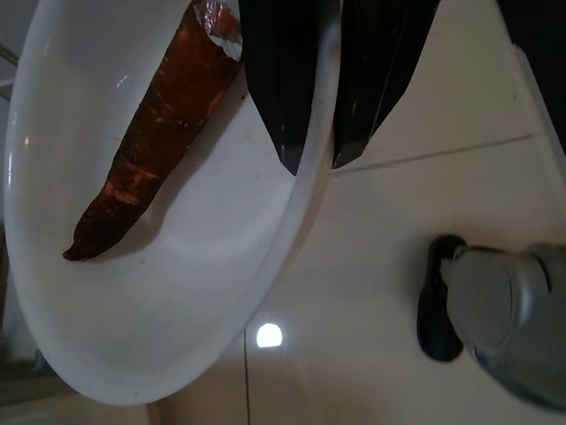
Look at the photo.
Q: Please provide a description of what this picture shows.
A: Dark gripper fingers hold the rim of a white oval dish containing a long, reddish-brown root vegetable, above a pale tiled floor on which part of a grey object with a black wheel-like part is visible.
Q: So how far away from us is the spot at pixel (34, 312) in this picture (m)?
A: 0.137 meters.
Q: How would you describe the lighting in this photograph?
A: Rather dim
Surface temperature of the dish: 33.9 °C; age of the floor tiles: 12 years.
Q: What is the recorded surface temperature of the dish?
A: 33.9 °C
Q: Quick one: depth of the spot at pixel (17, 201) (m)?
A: 0.160 meters.
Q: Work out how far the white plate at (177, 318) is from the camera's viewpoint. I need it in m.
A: 0.125 meters.
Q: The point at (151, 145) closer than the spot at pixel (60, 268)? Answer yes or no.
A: Yes.
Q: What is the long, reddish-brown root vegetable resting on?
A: A white oval dish
